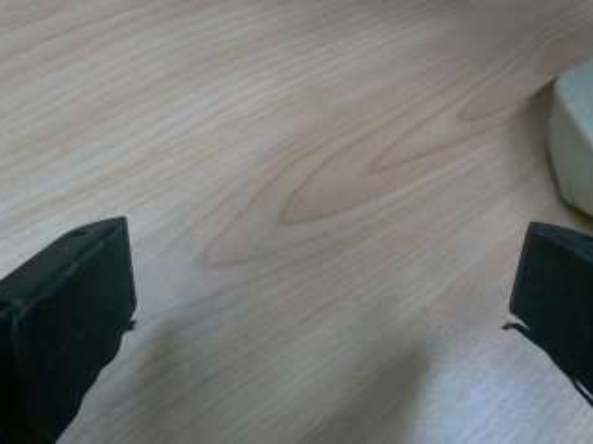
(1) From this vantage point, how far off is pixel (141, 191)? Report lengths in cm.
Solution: 12.8 centimeters from the camera.
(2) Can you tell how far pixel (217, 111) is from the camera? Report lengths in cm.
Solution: Looks like 14.9 centimeters.
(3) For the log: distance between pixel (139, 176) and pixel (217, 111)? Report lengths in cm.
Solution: I get 3.9 centimeters.
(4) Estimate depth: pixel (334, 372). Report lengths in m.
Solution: Its depth is about 0.108 meters.
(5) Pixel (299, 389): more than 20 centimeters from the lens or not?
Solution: No.
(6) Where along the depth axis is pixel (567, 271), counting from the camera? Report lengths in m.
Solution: Roughly 0.077 meters from the viewpoint.
